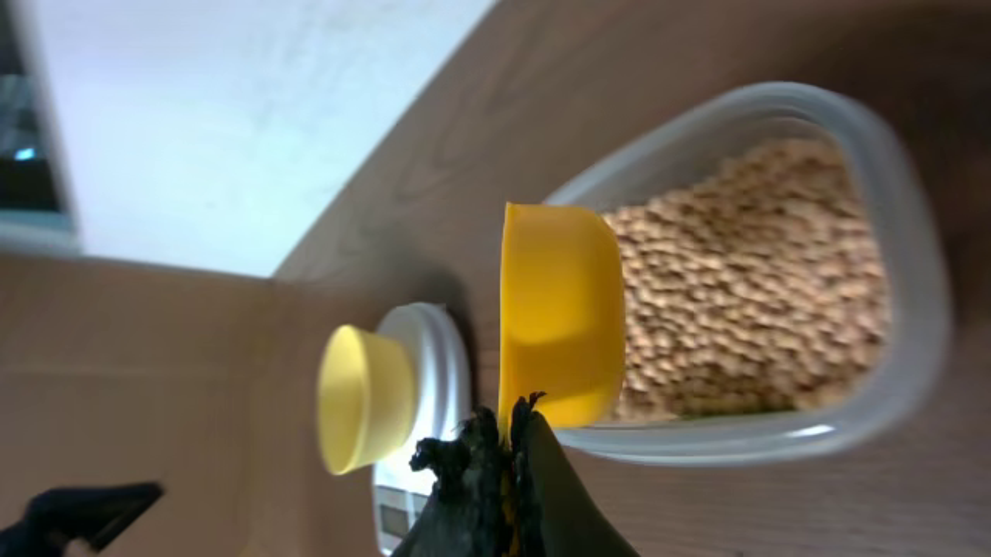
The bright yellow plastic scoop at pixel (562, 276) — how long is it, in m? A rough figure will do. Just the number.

0.06

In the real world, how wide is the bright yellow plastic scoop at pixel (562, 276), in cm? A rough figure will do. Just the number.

3

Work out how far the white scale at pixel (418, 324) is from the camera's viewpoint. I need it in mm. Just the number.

414

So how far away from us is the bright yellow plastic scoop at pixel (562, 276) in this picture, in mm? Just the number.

130

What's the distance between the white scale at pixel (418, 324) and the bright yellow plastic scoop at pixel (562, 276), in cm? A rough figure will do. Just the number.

30

